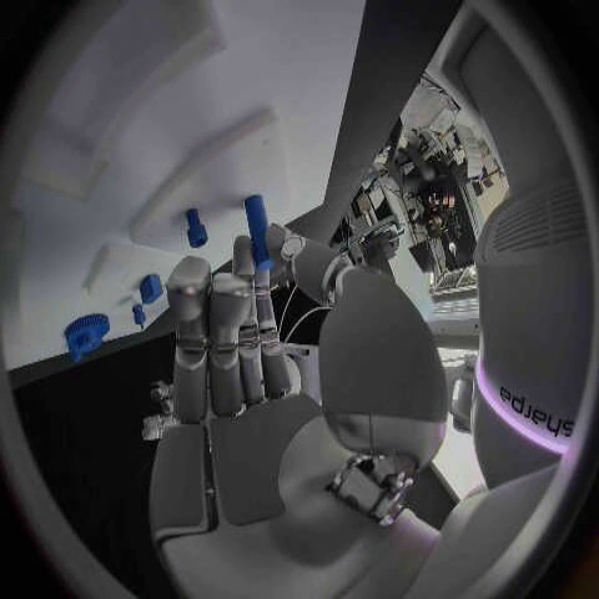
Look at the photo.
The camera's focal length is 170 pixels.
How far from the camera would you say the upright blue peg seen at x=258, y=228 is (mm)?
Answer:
121
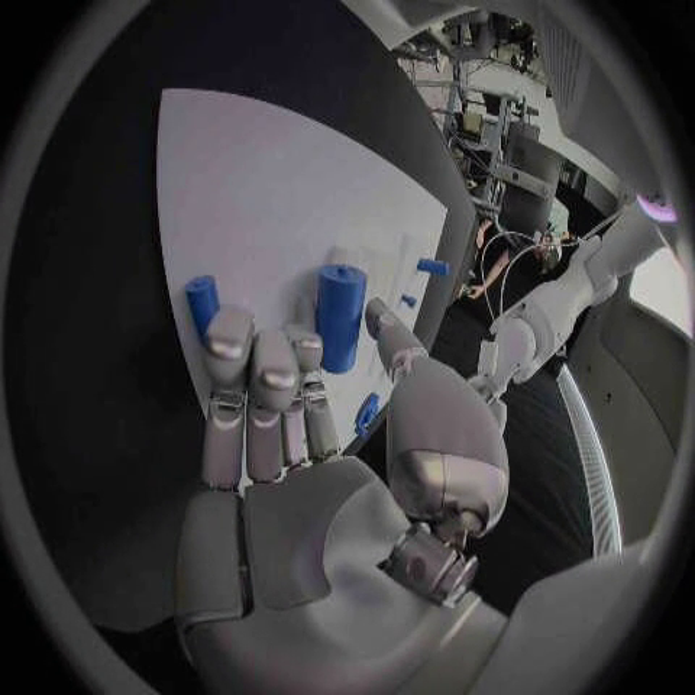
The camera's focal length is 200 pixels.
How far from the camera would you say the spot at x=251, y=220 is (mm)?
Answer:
89
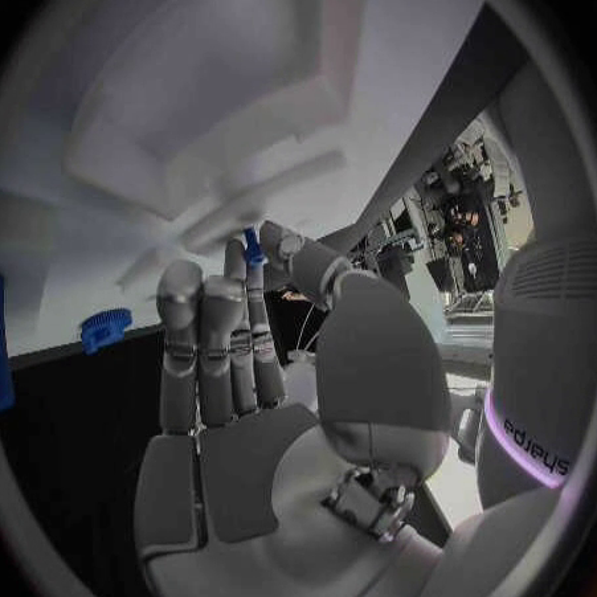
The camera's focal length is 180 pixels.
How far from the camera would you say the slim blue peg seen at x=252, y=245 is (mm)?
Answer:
116
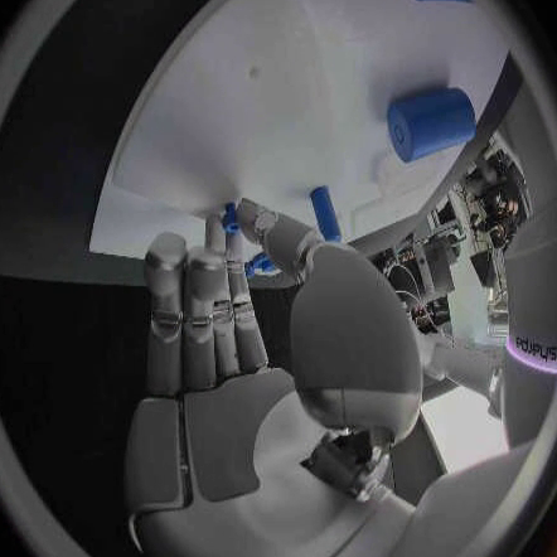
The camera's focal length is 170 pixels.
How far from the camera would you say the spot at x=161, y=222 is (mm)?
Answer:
123
